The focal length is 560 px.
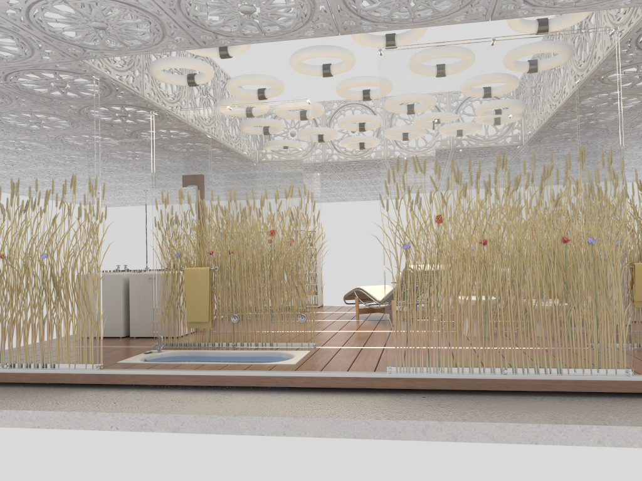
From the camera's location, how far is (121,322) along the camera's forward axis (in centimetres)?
689

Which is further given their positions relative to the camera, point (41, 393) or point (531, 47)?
point (41, 393)

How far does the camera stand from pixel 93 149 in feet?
16.0

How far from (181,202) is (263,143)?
1104 millimetres

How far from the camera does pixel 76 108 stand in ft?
16.2

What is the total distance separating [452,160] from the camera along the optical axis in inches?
171

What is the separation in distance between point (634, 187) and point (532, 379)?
2.32m

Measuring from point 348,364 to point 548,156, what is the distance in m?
2.34

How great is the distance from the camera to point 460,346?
4.29 meters

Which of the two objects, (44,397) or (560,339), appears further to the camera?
(44,397)

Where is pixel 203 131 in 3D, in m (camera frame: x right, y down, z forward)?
(-1.28, -1.19, 6.04)

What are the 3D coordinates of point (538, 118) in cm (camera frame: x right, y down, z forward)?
(166, -93, 424)

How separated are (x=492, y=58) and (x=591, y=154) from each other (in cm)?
105

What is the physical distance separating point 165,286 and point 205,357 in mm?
974

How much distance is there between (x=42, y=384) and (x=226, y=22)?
11.8ft

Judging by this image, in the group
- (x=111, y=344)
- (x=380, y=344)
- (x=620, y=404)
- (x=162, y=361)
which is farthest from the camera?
(x=111, y=344)

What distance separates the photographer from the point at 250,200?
5.93 metres

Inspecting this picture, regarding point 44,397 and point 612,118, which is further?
point 44,397

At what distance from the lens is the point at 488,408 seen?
394cm

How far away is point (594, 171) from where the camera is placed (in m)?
4.16

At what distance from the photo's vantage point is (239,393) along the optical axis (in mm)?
4572

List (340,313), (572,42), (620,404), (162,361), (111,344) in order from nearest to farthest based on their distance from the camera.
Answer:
(620,404)
(572,42)
(162,361)
(111,344)
(340,313)

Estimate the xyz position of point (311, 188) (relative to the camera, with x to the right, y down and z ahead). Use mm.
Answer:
(-102, -547, 5813)
